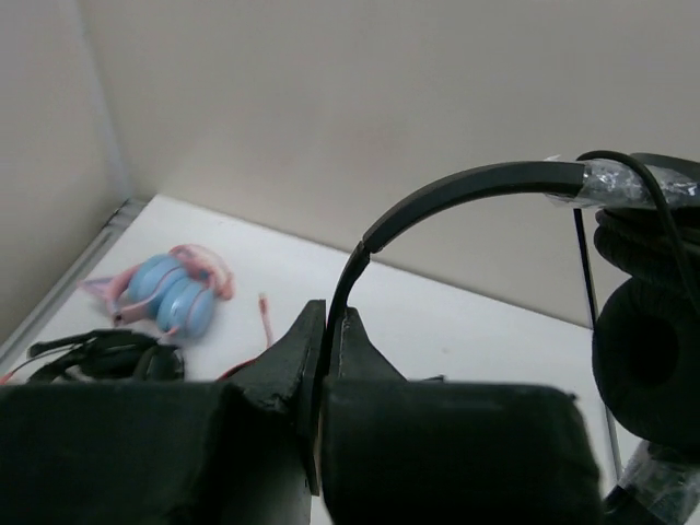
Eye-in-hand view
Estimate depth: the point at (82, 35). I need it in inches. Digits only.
23.3
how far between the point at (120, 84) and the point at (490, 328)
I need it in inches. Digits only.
28.3
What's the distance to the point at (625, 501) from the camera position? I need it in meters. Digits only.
0.159
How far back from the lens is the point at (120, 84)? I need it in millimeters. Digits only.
644
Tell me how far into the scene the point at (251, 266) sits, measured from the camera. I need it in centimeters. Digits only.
73.1
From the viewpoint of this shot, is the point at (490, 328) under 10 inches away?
No.
